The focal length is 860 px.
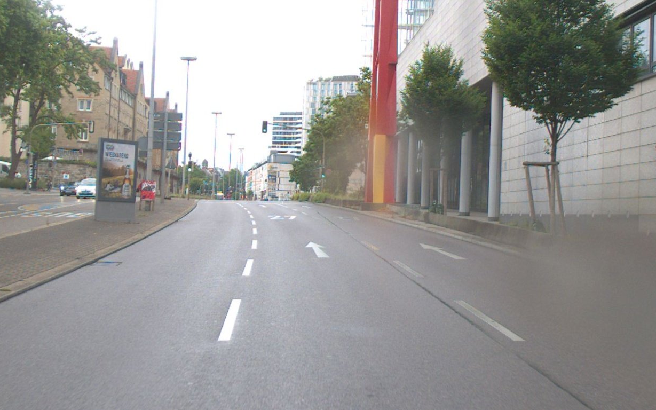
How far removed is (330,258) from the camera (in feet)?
60.0

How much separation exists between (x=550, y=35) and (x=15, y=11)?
32.6m

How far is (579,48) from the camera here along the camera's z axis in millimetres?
22789

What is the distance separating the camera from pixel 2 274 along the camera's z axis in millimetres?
13054

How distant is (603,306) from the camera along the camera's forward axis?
37.4 feet

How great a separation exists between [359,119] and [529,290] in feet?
173

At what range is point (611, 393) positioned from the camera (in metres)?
6.54

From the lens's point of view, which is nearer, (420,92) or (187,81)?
(420,92)

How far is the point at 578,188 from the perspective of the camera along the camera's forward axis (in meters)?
31.8

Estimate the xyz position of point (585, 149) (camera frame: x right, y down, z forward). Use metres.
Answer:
(9.34, -1.94, 31.14)

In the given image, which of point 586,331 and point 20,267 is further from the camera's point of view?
point 20,267

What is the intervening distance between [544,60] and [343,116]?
4428 centimetres

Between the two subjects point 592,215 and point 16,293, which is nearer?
point 16,293

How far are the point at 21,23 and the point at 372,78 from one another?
2093cm

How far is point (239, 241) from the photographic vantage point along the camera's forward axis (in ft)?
75.9

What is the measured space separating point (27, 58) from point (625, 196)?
3658 centimetres

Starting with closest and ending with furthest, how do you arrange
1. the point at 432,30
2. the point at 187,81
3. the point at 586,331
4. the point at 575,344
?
the point at 575,344 → the point at 586,331 → the point at 432,30 → the point at 187,81

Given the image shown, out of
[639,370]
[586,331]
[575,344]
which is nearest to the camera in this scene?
[639,370]

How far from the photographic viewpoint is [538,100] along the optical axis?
21793mm

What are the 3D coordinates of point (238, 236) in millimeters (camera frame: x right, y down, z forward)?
(-2644, 876, 25641)

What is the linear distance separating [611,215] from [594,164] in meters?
2.38

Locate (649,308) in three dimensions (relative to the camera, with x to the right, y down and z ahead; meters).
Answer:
(4.18, 1.27, 11.21)

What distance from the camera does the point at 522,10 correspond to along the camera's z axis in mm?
21169
